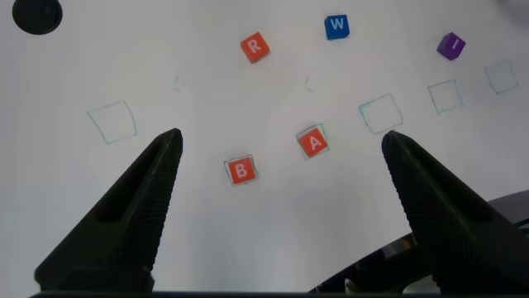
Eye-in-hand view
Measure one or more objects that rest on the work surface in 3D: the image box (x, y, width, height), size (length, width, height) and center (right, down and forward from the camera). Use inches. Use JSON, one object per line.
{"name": "blue letter block", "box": [324, 15, 26, 25], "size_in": [1.3, 1.2, 0.7], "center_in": [4.1, -7.0, 15.4]}
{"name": "purple letter block", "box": [437, 32, 29, 28], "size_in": [1.3, 1.3, 0.6], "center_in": [11.5, -6.3, 16.6]}

